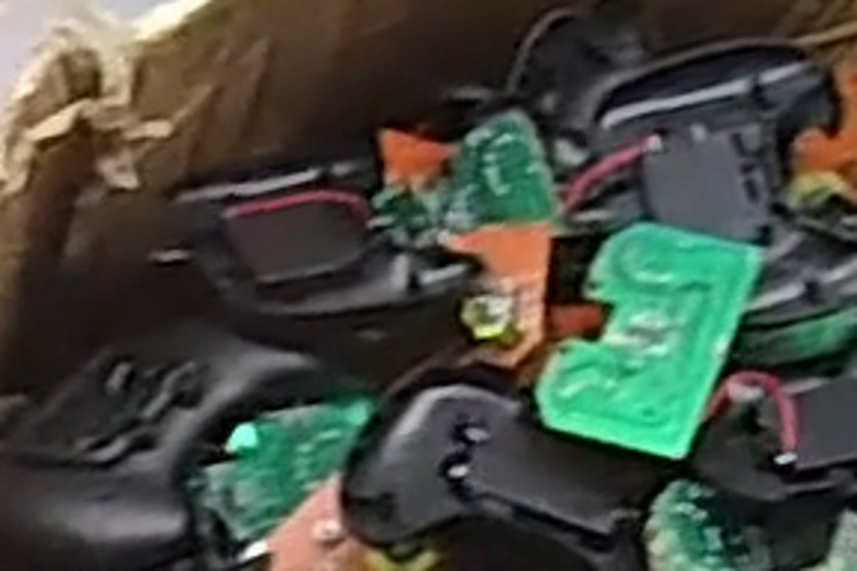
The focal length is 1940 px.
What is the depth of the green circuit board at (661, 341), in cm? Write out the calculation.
Edges: (689, 230), (604, 447)
Real size ≈ 7.9 cm
Size in the image = √((689 - 604)² + (447 - 230)²) = 233 px
Distance = focal length · real size / size in the image = 1940 · 7.9 / 233 = 65.8 cm
